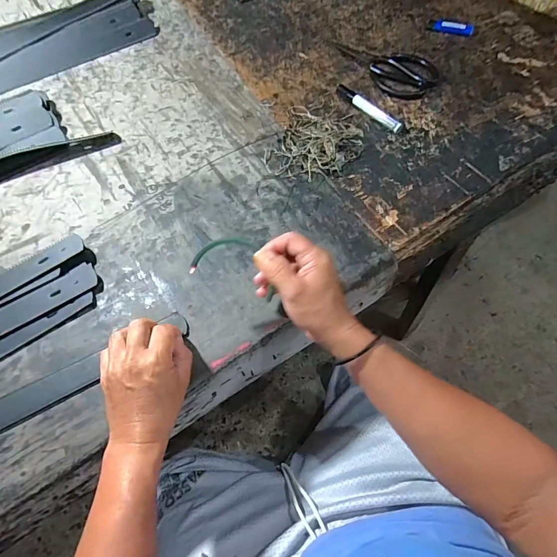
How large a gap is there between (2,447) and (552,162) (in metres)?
0.815

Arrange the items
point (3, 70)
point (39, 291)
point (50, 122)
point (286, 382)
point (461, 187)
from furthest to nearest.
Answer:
point (286, 382)
point (3, 70)
point (50, 122)
point (461, 187)
point (39, 291)

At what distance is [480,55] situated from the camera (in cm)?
65.1

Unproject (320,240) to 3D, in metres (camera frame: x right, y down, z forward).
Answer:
(0.055, -0.051, 0.487)

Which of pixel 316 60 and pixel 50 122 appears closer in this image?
pixel 50 122

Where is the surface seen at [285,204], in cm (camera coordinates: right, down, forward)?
(0.9, -10.4, 51.4)

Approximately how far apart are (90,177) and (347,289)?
415 mm

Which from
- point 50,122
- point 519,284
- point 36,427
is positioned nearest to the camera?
point 36,427

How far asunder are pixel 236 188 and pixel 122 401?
0.320 meters

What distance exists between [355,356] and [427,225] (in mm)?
233

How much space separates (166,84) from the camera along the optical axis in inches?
25.25

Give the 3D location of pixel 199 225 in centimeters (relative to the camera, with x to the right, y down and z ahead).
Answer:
(-11.0, -7.3, 50.8)

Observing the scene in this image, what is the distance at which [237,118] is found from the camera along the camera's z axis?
1.974 ft

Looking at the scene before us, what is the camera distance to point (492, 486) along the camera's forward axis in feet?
1.016

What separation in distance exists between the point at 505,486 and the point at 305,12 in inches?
33.07

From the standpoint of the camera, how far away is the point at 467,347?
1207 millimetres

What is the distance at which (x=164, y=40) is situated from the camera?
0.701 metres

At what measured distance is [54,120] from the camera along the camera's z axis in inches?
22.83

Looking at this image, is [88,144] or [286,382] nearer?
[88,144]

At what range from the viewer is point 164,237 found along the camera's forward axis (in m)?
0.498

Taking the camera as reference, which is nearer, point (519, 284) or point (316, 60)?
point (316, 60)

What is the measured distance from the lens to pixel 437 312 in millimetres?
1215

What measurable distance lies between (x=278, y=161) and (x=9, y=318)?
0.411m
